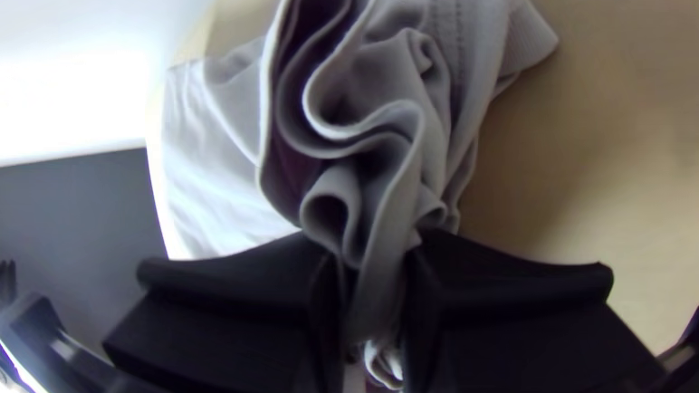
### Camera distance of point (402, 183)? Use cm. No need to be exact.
approx. 7 centimetres

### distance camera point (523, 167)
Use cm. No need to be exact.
approx. 9 centimetres

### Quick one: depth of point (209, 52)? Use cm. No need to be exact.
approx. 25 centimetres

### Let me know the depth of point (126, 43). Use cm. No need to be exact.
approx. 29 centimetres

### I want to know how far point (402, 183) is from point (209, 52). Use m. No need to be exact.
approx. 0.26 metres

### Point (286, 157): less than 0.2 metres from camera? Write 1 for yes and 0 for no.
1

